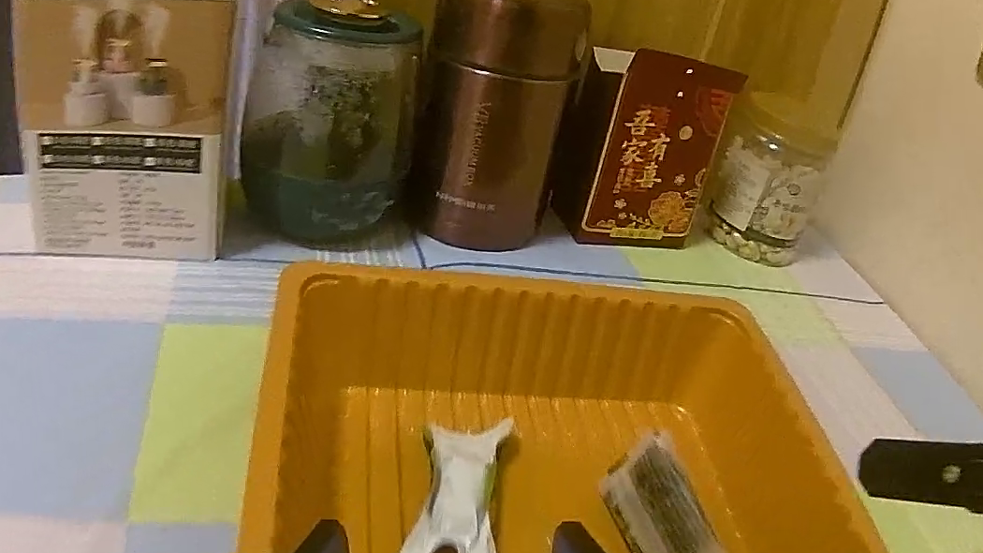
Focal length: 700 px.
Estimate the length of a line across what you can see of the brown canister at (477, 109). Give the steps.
Physical size ≈ 9.9 cm
Edge pixels: (424, 100), (559, 124)
Size in the image = √((559 - 424)² + (124 - 100)²) = 137 px
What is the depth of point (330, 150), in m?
0.44
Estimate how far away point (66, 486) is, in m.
0.29
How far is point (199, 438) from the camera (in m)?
0.34
